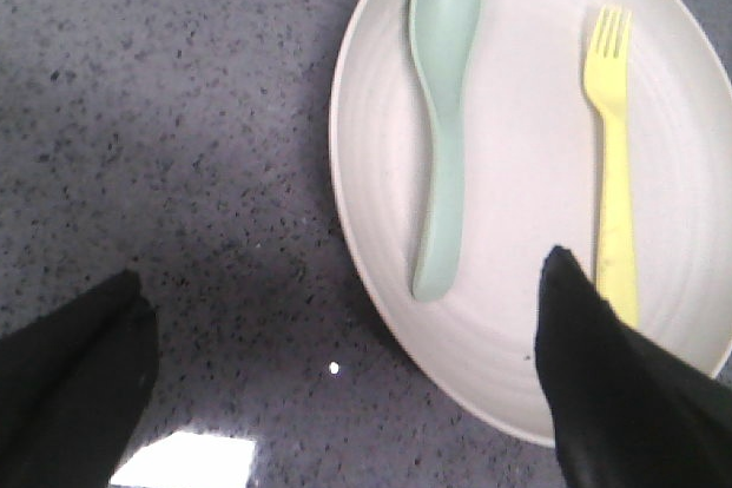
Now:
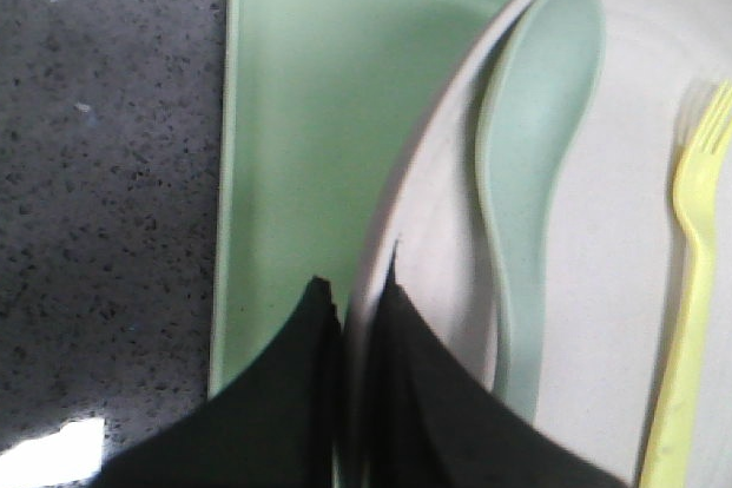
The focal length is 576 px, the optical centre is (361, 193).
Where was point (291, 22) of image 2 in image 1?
out of view
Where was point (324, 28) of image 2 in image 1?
out of view
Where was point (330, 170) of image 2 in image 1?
out of view
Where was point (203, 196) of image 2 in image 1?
out of view
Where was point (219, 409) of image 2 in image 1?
on the gripper
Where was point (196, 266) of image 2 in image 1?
out of view
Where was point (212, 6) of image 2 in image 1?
out of view
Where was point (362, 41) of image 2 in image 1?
out of view
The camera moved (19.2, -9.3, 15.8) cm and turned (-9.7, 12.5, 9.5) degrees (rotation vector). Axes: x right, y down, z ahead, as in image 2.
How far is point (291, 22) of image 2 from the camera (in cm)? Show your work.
Same point in image 1: out of view, so can't triangulate
Depth by eye ≈ 23.2 cm
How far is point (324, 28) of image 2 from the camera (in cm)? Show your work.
Same point in image 1: out of view, so can't triangulate
Depth by eye ≈ 24.1 cm
